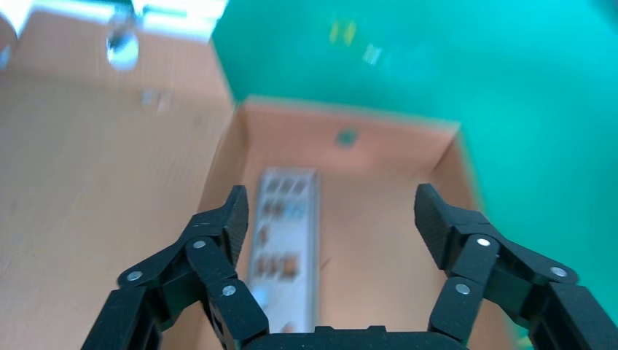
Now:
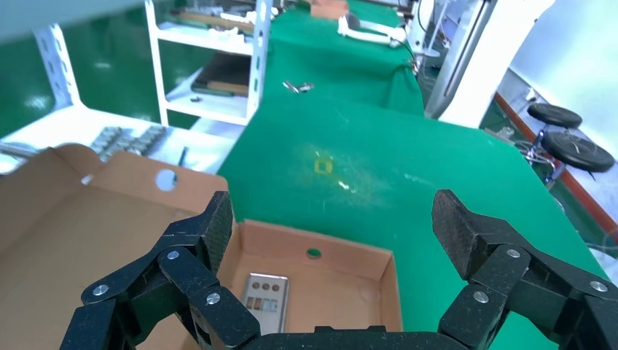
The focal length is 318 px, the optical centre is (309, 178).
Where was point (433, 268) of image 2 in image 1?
[498, 150]
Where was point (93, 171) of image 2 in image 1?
[10, 45]
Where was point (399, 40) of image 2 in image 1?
out of view
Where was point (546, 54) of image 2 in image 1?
out of view
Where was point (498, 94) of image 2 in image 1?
out of view
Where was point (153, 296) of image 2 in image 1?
on the gripper
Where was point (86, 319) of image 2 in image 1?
on the gripper
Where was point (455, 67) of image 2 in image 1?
out of view
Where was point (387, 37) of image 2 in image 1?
out of view
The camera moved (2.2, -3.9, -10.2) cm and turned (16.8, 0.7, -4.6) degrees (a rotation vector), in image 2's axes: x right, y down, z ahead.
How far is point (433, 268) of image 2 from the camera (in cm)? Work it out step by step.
Match in image 1: (498, 150)
Lens distortion: small
Corrected for the turn = (498, 150) rotated by (-16.8, -0.7, 4.6) degrees = (495, 260)
Shift in x = 495 - 433 = 62 px
Pixels from centre = 495 - 309 = 186 px
Depth = (focal length * move right - pixels from centre * move ahead) / shift = (318 * 2.2 - 186 * (-10.2)) / 62 = (699.6 - (-1897.2)) / 62 = 2596.8 / 62 = 41.9 cm
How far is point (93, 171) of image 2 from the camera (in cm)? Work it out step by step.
Match in image 1: (10, 45)
Lens distortion: small
Corrected for the turn = (10, 45) rotated by (-16.8, -0.7, 4.6) degrees = (35, 123)
Shift in x = 35 - 93 = -58 px
Pixels from centre = 35 - 309 = -274 px
Depth = (focal length * move right - pixels from centre * move ahead) / shift = (318 * 2.2 - (-274) * (-10.2)) / (-58) = (699.6 - 2794.8) / (-58) = -2095.2 / (-58) = 36.1 cm
